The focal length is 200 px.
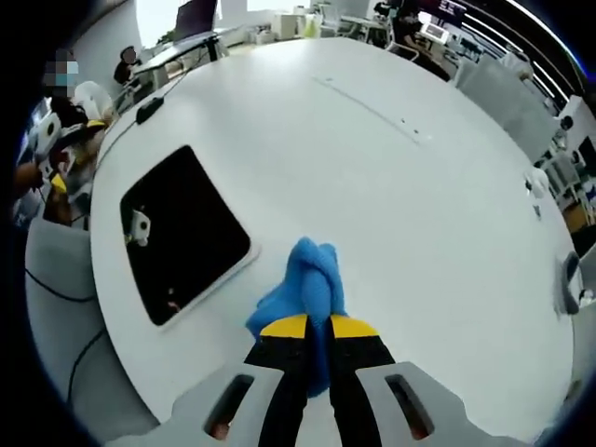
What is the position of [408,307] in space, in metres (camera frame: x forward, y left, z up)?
(0.175, -0.103, -0.084)

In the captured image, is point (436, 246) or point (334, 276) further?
point (436, 246)

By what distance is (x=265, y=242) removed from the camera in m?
0.20

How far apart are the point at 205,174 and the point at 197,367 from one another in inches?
9.17

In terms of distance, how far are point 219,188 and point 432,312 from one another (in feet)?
0.95

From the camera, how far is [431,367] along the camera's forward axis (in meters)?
0.14

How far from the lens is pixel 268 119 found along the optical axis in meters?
0.28

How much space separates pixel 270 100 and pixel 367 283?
0.35m

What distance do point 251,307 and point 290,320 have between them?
0.09m

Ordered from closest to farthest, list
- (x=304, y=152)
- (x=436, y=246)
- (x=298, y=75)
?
(x=436, y=246) < (x=304, y=152) < (x=298, y=75)

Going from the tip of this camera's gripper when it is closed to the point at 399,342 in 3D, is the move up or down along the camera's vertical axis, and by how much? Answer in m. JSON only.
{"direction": "down", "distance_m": 0.061}

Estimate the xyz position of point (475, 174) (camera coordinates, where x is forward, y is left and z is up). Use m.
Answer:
(0.265, -0.315, 0.101)

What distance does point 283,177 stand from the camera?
0.23 m

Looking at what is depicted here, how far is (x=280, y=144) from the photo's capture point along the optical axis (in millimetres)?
257

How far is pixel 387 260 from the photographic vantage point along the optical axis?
7.69 inches

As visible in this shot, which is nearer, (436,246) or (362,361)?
(362,361)

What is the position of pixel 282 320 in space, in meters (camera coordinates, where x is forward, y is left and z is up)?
(0.099, 0.015, -0.051)

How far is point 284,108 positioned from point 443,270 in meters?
0.35

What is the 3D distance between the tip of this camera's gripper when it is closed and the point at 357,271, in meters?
0.07

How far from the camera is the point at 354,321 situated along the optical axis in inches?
3.72

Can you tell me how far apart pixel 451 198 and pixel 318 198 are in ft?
0.66

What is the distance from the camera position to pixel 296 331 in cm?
8.8

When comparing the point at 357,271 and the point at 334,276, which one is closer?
the point at 334,276

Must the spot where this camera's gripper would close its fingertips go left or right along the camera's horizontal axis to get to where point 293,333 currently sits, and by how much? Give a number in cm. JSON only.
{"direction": "left", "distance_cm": 1.9}

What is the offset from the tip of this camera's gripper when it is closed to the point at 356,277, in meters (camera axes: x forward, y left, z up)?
(0.059, -0.035, 0.005)

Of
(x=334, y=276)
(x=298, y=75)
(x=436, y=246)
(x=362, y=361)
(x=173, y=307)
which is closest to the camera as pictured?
(x=362, y=361)

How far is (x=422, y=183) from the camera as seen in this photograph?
0.24 metres
